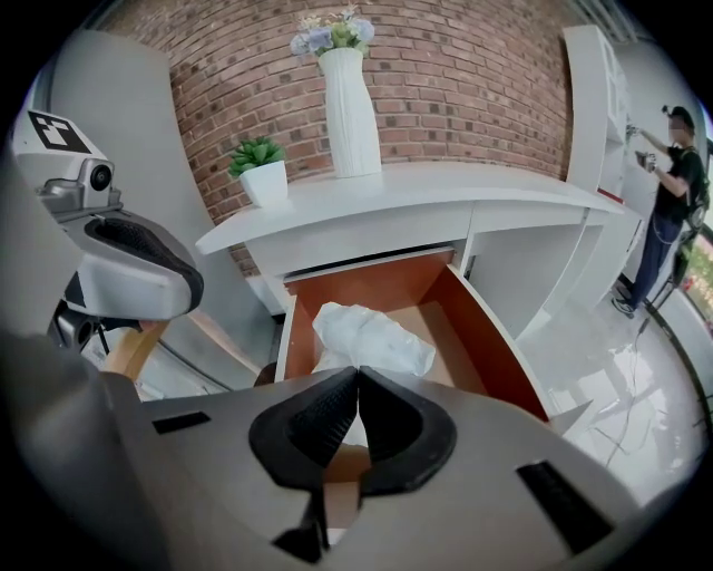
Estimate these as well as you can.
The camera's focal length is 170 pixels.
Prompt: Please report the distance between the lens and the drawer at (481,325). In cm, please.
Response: 21 cm

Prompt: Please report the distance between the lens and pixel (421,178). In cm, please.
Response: 19 cm

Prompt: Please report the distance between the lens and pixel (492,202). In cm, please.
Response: 20 cm

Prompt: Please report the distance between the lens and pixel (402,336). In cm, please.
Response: 13 cm

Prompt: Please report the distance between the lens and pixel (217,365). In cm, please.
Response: 43 cm

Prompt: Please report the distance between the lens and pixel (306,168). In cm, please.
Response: 58 cm

